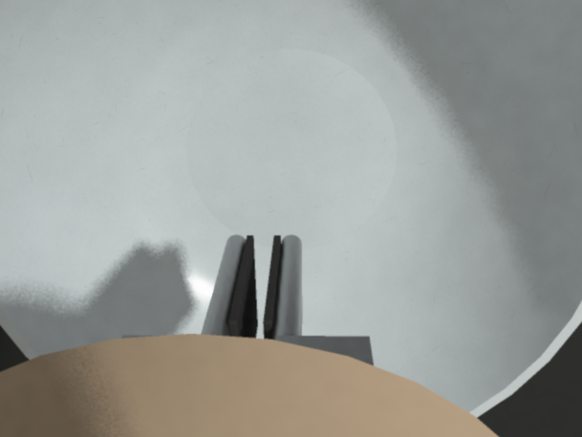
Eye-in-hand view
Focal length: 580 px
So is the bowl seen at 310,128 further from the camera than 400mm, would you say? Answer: no
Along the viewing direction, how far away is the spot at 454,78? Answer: 165mm
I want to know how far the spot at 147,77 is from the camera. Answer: 170mm
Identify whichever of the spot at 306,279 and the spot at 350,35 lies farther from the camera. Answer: the spot at 306,279
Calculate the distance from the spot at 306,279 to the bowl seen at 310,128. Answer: 54mm
